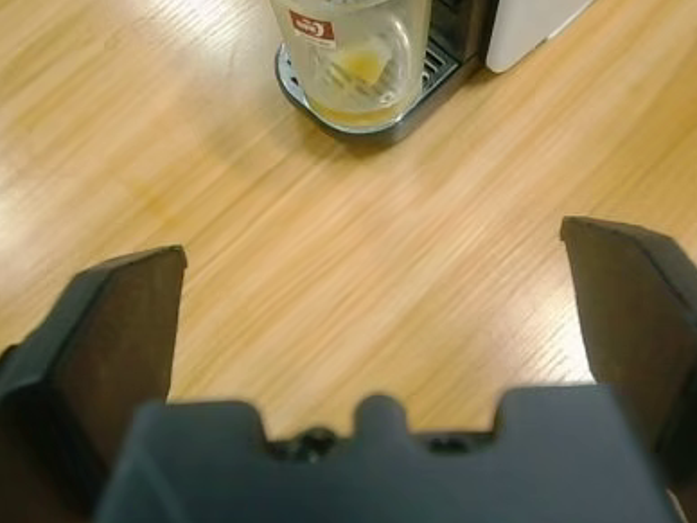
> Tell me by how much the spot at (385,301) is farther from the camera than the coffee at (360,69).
0.04 m
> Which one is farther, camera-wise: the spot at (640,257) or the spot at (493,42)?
The spot at (493,42)
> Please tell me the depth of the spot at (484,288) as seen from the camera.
0.27 m
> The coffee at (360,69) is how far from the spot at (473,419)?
0.17 m
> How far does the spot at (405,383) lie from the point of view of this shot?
0.25 m
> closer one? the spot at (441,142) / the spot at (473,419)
The spot at (473,419)
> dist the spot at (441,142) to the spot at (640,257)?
0.21 m
